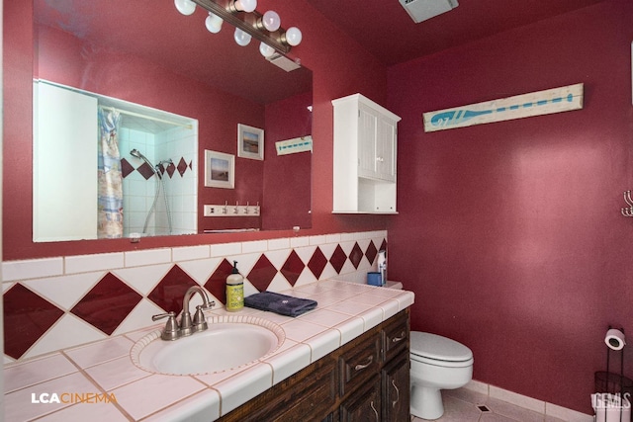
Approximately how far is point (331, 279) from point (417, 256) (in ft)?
2.91

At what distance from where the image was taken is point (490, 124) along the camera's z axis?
227cm

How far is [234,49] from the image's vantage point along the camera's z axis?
151 centimetres

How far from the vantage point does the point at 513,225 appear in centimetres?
218

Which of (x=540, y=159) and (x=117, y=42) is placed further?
(x=540, y=159)

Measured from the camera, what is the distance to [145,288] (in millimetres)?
1160

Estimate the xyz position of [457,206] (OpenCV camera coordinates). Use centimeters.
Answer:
(107, -4, 241)

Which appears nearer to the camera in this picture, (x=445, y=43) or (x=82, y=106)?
(x=82, y=106)

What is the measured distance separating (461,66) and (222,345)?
2.47 meters

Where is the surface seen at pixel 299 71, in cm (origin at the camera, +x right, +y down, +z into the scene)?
(-10, -81, 186)

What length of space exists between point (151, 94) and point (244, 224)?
673mm

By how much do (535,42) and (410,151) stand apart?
3.49ft

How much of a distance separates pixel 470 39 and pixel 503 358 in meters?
2.29

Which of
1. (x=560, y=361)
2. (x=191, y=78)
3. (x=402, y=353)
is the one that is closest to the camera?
(x=191, y=78)

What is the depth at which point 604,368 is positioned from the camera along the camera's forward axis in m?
1.91

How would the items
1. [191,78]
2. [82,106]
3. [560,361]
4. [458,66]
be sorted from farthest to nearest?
[458,66], [560,361], [191,78], [82,106]

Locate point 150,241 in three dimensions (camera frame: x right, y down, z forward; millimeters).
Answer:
(-617, 114, 1186)

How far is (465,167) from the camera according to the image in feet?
7.81

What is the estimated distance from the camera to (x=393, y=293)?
1.64m

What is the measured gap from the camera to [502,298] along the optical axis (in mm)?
2217

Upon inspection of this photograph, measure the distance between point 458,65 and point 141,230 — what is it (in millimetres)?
2427

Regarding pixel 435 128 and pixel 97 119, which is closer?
pixel 97 119

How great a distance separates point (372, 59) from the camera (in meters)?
2.57
